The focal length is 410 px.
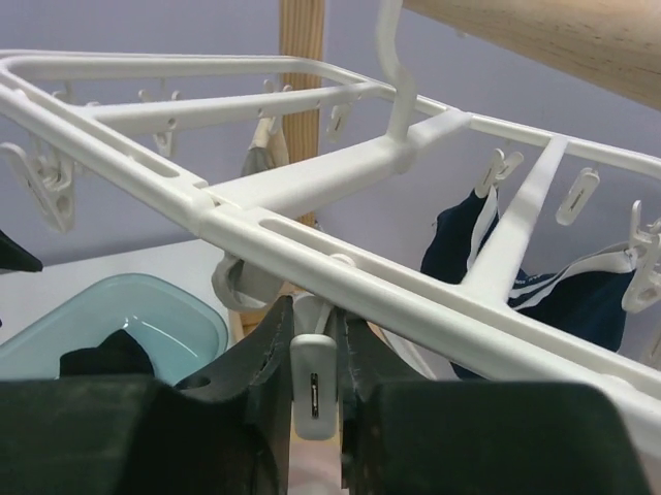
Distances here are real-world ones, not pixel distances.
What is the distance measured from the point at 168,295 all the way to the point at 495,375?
637 millimetres

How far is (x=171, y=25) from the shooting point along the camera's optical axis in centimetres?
66.4

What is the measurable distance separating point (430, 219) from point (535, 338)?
526mm

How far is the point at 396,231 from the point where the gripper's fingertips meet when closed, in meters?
0.588

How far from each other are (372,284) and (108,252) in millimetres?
871

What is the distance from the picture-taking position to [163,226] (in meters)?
0.871

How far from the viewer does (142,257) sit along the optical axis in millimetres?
842

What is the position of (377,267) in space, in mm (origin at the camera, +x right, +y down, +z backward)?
(14, 5, -130)

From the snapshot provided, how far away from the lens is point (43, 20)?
1.937ft

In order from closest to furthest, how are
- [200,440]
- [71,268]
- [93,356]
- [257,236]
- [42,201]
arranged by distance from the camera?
[200,440] < [257,236] < [42,201] < [93,356] < [71,268]

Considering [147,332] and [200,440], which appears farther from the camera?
[147,332]

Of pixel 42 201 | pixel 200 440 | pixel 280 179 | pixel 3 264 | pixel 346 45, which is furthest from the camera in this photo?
pixel 346 45

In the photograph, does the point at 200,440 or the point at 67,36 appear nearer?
the point at 200,440

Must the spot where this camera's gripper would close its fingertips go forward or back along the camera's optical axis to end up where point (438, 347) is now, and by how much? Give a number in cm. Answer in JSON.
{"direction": "back", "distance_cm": 3.4}

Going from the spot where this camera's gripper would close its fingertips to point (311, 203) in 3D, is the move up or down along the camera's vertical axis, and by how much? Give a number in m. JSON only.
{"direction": "up", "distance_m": 0.040}

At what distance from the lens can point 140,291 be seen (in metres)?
0.671

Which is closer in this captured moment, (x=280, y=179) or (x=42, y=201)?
(x=280, y=179)

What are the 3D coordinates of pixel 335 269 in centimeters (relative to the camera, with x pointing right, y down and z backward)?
(0.1, 0.6, -12.4)

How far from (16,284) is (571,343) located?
91.0 centimetres

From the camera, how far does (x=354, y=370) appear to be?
0.079 meters

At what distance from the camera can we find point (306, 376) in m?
0.124

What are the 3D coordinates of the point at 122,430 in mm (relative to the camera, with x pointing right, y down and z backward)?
(-16, 14, -31)

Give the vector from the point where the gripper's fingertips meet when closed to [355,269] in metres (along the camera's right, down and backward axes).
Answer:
(0.012, -0.013, 0.023)

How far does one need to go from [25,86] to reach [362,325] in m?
0.204

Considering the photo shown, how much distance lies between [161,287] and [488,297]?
25.12 inches

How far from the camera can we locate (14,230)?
29.23 inches

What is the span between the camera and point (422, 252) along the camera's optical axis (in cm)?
66.1
